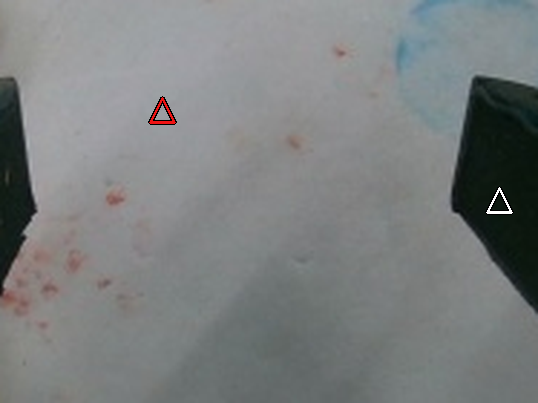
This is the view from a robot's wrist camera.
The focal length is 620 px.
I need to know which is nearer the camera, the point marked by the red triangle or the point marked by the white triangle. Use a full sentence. Between the point marked by the red triangle and the point marked by the white triangle, the one more in the foreground is the point marked by the white triangle.
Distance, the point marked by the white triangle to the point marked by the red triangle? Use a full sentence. The 3D distance between the point marked by the white triangle and the point marked by the red triangle comes to 0.091 metres.
